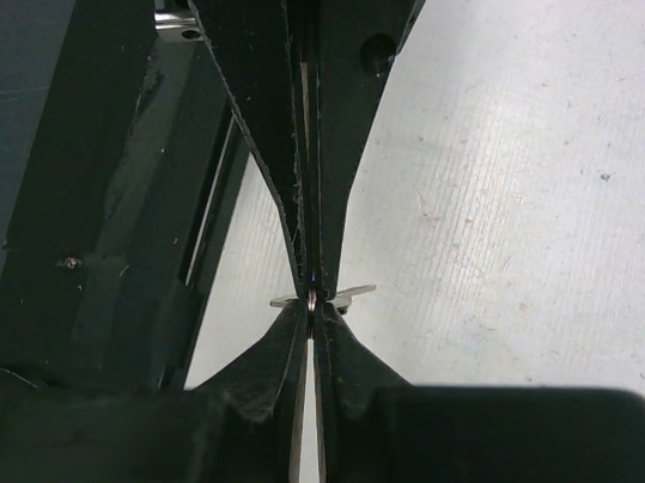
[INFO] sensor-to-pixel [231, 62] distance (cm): 9.8
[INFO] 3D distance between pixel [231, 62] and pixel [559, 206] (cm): 25.3
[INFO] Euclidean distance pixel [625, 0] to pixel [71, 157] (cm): 38.1
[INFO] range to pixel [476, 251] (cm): 29.3
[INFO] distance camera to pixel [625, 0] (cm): 29.8
